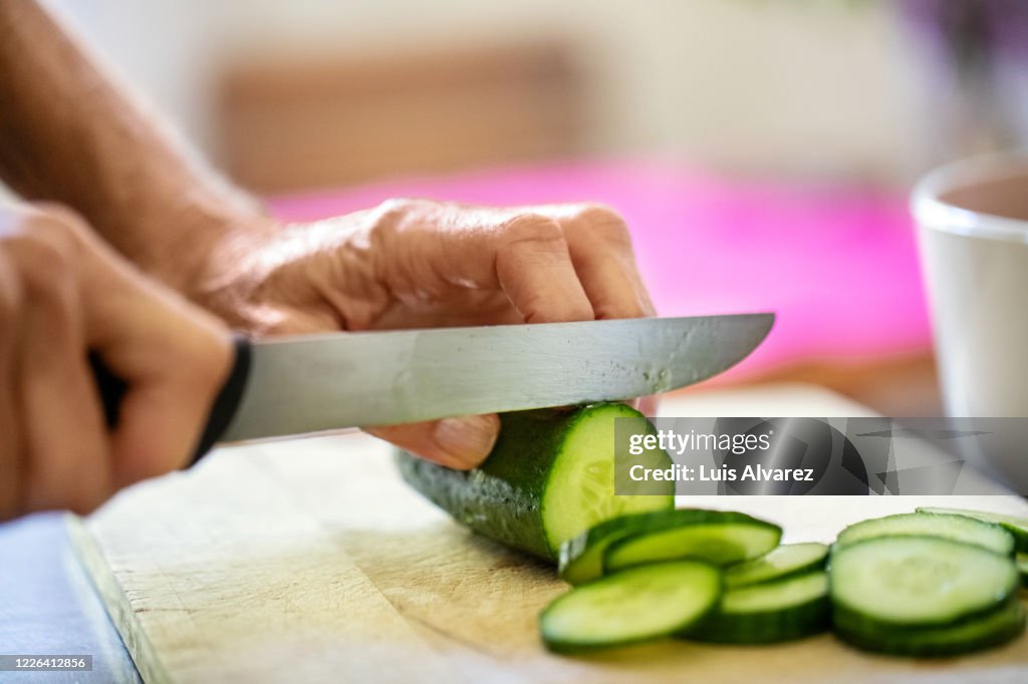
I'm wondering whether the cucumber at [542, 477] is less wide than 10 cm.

Yes

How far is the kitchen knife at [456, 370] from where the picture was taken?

51.3 cm

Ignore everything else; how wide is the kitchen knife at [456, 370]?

2.6 cm

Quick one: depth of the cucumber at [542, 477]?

52.2 cm

